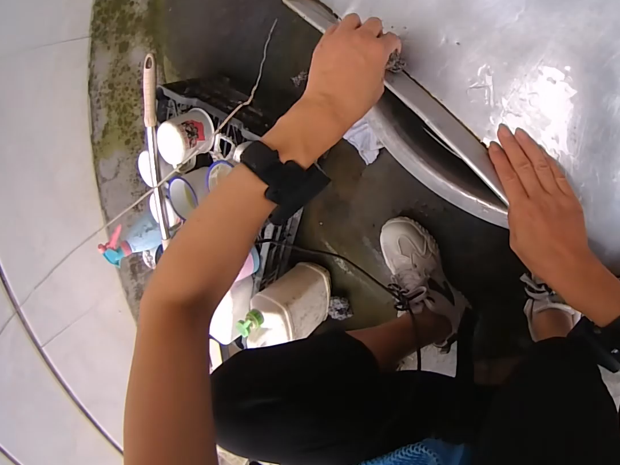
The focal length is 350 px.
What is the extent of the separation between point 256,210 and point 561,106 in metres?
0.315

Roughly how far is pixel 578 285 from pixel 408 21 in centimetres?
34.5

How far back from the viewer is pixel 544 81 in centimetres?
27.6

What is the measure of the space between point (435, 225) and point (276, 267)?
0.351 meters

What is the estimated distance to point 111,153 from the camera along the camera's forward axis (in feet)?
2.241

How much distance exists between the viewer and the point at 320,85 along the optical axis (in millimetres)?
293

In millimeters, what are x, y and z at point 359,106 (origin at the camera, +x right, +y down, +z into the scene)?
(39, -110, 292)

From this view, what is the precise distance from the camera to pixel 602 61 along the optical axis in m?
0.225

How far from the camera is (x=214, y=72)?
722 mm

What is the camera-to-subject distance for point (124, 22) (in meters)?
0.567

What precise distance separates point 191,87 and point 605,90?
0.674m

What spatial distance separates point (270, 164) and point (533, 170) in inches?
9.95

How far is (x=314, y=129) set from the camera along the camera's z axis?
286 millimetres

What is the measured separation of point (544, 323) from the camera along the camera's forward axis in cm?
36.2

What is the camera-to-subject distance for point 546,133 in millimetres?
296

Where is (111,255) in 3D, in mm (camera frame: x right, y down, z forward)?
(-416, 47, 638)

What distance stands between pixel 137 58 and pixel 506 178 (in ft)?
2.475

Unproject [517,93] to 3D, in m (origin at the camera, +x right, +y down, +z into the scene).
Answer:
(0.210, -0.150, 0.302)
